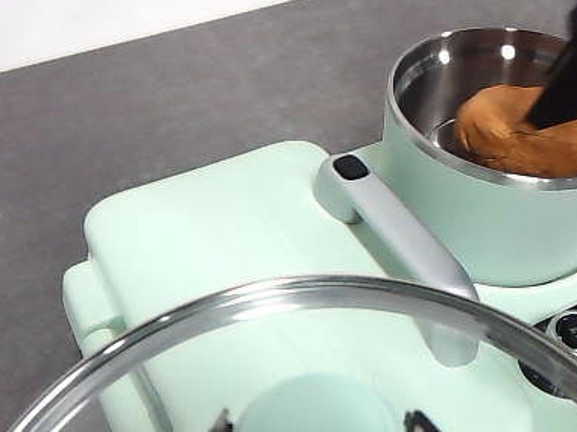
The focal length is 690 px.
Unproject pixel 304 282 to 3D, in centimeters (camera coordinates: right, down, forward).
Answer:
(0.4, 1.9, 19.4)

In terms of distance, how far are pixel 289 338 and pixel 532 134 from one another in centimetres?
19.1

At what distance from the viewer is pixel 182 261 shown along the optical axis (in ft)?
1.299

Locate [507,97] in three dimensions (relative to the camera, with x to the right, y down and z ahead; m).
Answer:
(0.136, -0.073, 0.429)

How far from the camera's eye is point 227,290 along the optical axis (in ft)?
0.631

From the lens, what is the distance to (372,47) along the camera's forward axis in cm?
72.0

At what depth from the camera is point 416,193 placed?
1.335 ft

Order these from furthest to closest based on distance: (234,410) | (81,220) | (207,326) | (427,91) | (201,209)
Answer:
1. (81,220)
2. (427,91)
3. (201,209)
4. (234,410)
5. (207,326)

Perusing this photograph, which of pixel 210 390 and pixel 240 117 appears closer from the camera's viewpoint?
pixel 210 390

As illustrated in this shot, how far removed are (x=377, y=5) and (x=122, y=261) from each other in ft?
1.649

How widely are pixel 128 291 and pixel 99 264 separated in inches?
1.31

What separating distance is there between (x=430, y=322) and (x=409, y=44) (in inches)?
22.71

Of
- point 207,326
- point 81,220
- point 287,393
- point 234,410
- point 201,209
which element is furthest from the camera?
point 81,220

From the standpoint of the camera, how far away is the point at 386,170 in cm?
43.5

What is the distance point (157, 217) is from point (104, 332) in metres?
0.081

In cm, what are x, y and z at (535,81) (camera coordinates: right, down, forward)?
(16.5, -9.0, 46.5)

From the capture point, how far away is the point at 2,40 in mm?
679

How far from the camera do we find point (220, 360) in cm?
34.6

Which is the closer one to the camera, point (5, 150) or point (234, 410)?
point (234, 410)

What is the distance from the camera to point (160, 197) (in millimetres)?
435

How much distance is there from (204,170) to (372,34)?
0.356 meters

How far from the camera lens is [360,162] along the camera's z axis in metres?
0.399

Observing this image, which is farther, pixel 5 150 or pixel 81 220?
pixel 5 150
